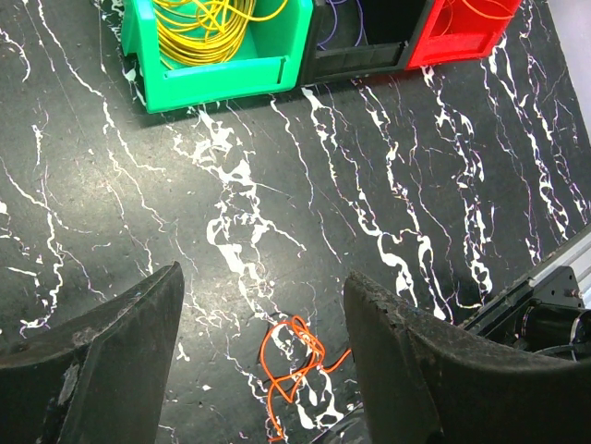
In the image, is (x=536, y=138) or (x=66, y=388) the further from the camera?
(x=536, y=138)

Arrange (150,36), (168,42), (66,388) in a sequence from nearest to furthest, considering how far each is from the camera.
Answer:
1. (66,388)
2. (150,36)
3. (168,42)

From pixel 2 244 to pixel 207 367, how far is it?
17.2cm

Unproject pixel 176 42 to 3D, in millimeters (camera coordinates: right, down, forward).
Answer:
(-90, -136, 296)

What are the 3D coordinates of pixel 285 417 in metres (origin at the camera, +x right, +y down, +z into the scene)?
(-0.009, 0.168, 0.341)

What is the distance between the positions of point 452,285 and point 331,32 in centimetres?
28.7

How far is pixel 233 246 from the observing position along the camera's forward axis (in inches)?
12.82

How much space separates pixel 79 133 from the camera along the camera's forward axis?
0.275 meters

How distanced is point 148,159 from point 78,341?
24.5 cm

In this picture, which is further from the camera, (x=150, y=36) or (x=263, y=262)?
(x=263, y=262)

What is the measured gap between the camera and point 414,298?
0.413m

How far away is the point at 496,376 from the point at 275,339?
302mm

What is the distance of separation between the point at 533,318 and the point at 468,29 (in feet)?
1.073

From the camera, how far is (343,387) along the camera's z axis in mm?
369

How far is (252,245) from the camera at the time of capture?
13.13 inches

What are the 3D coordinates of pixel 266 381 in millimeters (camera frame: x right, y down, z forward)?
(-25, 134, 334)

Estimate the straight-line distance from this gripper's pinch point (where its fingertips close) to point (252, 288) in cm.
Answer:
18.8

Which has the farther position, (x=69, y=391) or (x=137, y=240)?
(x=137, y=240)

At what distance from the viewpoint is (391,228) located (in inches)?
15.87

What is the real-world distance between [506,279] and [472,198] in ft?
0.353

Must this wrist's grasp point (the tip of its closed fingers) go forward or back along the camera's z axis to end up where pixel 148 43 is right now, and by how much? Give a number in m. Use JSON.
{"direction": "forward", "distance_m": 0.087}

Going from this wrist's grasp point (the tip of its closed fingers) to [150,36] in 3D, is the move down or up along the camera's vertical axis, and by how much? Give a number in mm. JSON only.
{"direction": "up", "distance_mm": 130}

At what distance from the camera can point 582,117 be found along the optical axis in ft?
1.859

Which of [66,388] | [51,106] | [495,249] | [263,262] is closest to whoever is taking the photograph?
[66,388]

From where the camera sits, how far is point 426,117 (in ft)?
1.418

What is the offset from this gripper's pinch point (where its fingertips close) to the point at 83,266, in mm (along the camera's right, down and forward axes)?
(-137, 13, 124)

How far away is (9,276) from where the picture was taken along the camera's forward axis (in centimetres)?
25.1
